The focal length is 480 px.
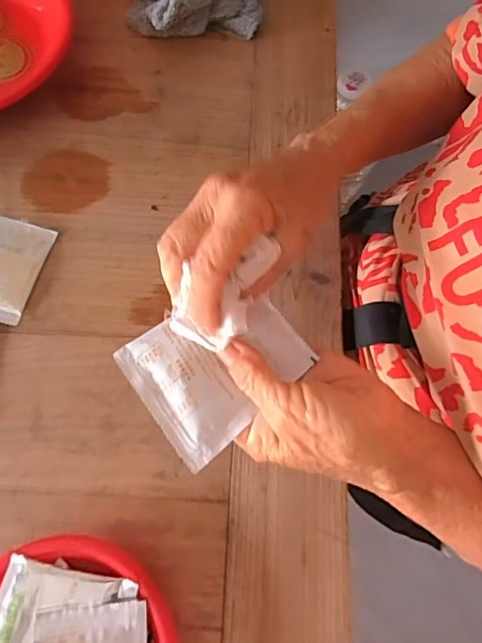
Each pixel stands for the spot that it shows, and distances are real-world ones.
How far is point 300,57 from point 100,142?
0.212 metres

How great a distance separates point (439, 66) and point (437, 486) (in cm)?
26.9

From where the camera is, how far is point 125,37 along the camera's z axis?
1.375 feet

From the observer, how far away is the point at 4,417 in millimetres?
378

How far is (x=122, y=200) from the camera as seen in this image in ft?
1.315

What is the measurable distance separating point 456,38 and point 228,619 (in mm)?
419

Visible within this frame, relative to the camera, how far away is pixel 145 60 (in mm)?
415

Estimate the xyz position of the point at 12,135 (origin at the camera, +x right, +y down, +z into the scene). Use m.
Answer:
(-0.207, -0.171, 0.402)

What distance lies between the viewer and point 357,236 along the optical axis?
1.379ft

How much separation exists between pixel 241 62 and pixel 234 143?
0.300ft

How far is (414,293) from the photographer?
1.038 ft

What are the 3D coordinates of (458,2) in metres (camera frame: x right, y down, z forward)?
(0.442, -0.646, 0.823)

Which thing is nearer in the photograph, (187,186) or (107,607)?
(107,607)

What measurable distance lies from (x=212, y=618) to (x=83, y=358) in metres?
0.187

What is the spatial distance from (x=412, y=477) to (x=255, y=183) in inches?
6.71

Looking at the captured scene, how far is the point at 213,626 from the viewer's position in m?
0.371

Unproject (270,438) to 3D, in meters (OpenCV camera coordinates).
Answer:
(0.016, 0.055, 0.288)

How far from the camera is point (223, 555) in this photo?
1.235ft

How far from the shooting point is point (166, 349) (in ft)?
0.977
